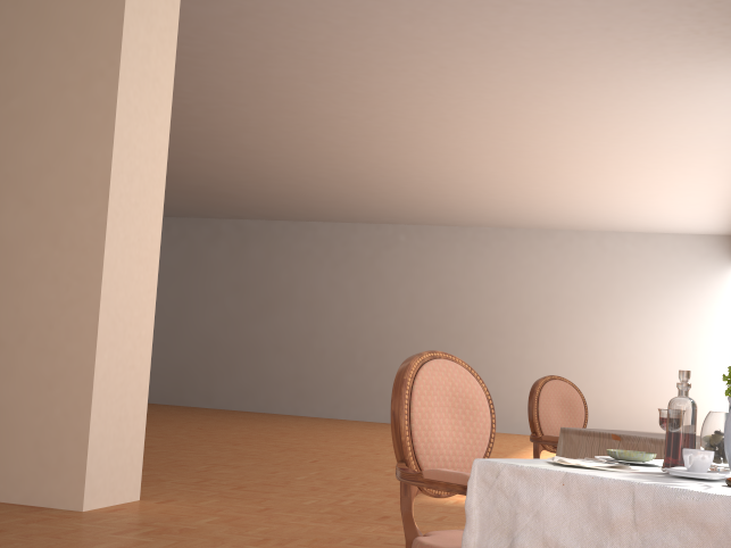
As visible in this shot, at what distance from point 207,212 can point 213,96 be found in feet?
29.1

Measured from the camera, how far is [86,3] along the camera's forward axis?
5810 mm

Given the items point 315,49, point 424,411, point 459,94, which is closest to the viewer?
point 424,411

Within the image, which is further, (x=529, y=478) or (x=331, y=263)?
(x=331, y=263)

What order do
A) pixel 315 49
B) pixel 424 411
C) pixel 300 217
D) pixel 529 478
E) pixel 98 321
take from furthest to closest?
pixel 300 217 → pixel 315 49 → pixel 98 321 → pixel 424 411 → pixel 529 478

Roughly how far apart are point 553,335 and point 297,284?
5.31 meters

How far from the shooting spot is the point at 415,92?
36.7 ft

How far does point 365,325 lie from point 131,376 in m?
14.5

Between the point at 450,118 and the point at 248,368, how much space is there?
1014cm

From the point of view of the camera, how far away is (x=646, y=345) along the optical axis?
18886 mm

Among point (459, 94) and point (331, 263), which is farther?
point (331, 263)

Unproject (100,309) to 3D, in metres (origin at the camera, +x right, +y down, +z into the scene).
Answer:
(-1.46, 0.20, 5.57)

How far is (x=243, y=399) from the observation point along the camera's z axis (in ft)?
68.3

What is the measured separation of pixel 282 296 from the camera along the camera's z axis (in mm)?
20877

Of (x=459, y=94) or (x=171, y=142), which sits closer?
(x=459, y=94)

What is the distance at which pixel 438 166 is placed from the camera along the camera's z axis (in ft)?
48.5

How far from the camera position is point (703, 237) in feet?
61.9

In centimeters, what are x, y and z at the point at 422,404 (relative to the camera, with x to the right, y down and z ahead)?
(16, 36, 273)

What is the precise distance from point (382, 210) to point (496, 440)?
5.04 metres

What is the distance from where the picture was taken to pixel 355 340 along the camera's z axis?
802 inches

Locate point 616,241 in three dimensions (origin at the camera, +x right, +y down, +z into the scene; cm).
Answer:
(479, -61, 1926)

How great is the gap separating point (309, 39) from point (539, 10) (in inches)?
89.9

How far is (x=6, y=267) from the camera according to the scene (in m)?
5.75
